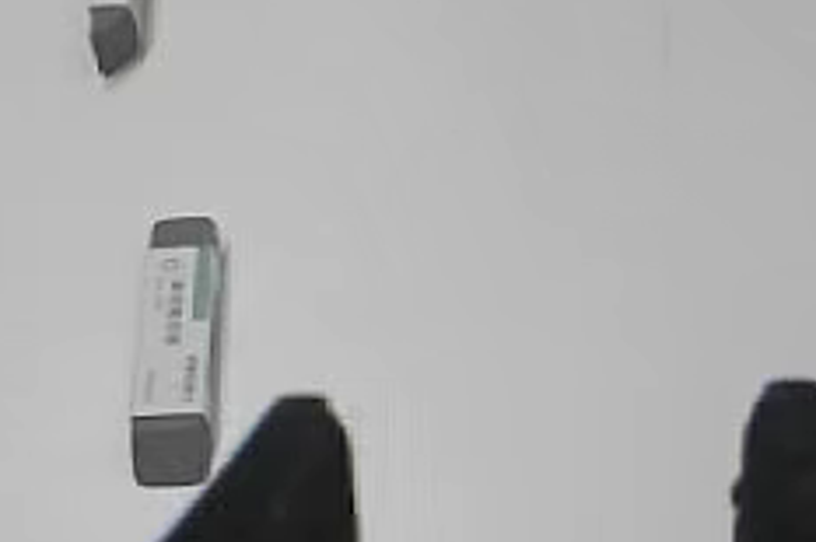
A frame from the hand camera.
Query: depth of the eraser at 173,351
Reply in plain English.
Result: Around 361 mm.
Query: Looking at the picture, what's the actual width of the eraser at 173,351? Reply in plain English.
Result: 18 mm, roughly.
